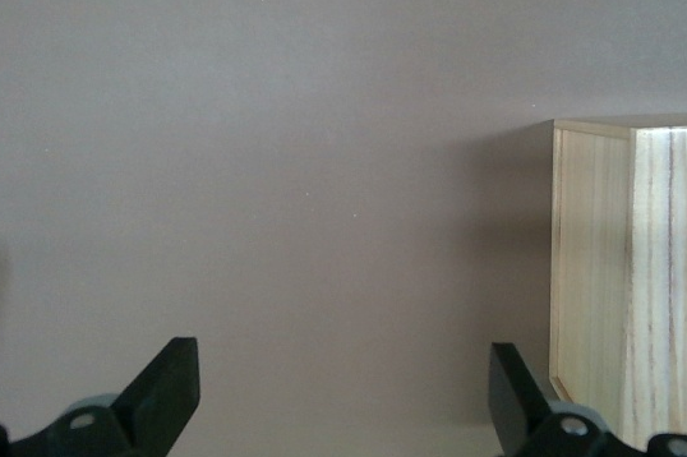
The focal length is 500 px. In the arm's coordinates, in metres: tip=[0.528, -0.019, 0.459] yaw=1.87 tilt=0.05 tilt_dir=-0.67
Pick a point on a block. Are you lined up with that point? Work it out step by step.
Block: at (665, 286)
Going straight down, the gripper lands at: (384, 189)
Error right in the picture ≈ 0.242 m
Error up in the picture ≈ -0.059 m
Picture right, in the arm's axes = (cos(yaw), sin(yaw)) = (cos(1.87), sin(1.87)) = (-0.295, 0.956)
Picture up, in the arm's axes = (-sin(yaw), cos(yaw)) = (-0.956, -0.295)
Move = error right × picture right + error up × picture up = 0.242 × (-0.295, 0.956) + (-0.059) × (-0.956, -0.295) = (-0.015, 0.249) m
Target = tip + move = (0.528, -0.019) + (-0.015, 0.249) = (0.513, 0.230) m
Length of the move = √((-0.015)² + 0.249²) = 0.249 m
Lined up (within 0.02 m)? 0.249 ≥ 0.02, so no
